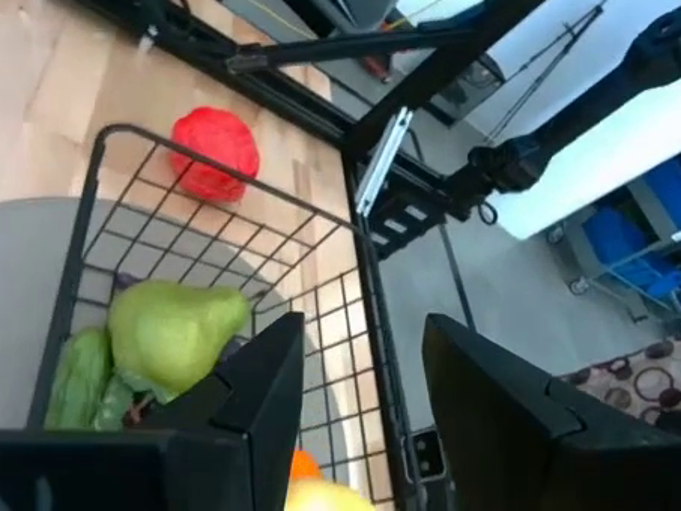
Along the gripper's pointing direction, how far is the fingertip plane from the cucumber at [81, 376]?
(1) 14 cm
(2) 21 cm
(3) 6 cm
(4) 9 cm

(1) 14 cm

Along the gripper's pointing direction, how far is the fingertip plane from the pear at [176, 322]?
(1) 17 cm
(2) 9 cm

(1) 17 cm

The cucumber at [81, 376]: does the gripper go up or down in its camera picture to point straight at it?
(1) down
(2) up

(1) down

Must the jaws be moved left so they line up with the cucumber at [81, 376]?
(1) Yes
(2) No

(1) Yes

